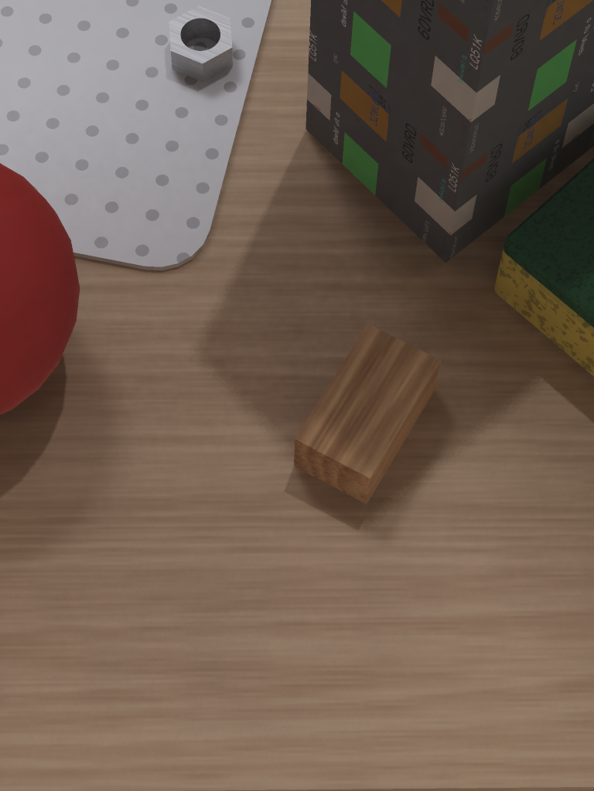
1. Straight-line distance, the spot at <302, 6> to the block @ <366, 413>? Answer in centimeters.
The spot at <302, 6> and the block @ <366, 413> are 15.6 centimetres apart.
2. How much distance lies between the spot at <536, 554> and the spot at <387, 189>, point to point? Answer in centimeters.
Straight-line distance, the spot at <536, 554> to the spot at <387, 189>: 12.1 centimetres.
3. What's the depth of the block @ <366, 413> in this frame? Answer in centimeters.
Looking through the camera, the block @ <366, 413> is about 53.1 centimetres away.
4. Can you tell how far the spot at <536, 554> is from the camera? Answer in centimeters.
The spot at <536, 554> has a depth from the camera of 53.4 centimetres.
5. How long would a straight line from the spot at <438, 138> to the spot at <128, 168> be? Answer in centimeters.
Going straight from the spot at <438, 138> to the spot at <128, 168> covers 10.8 centimetres.
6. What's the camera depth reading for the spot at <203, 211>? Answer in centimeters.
The depth of the spot at <203, 211> is 57.8 centimetres.
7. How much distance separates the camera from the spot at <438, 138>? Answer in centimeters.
The spot at <438, 138> sits 52.5 centimetres from the camera.
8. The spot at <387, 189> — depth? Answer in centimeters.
From the viewpoint of this photo, the spot at <387, 189> is 57.3 centimetres away.
